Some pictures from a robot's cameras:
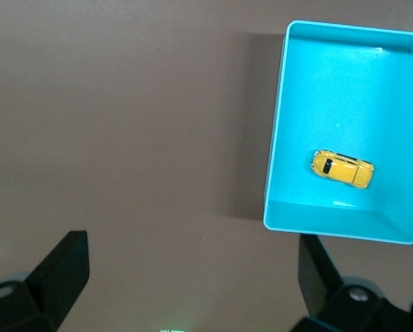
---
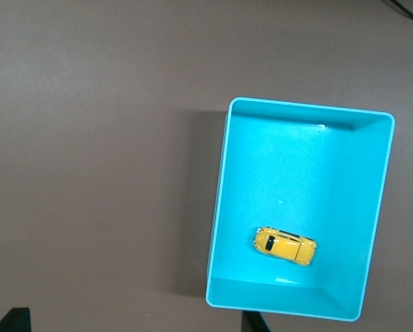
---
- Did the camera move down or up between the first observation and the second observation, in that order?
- Up.
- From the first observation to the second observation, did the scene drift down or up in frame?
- Down.
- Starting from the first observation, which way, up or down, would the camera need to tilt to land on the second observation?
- Up.
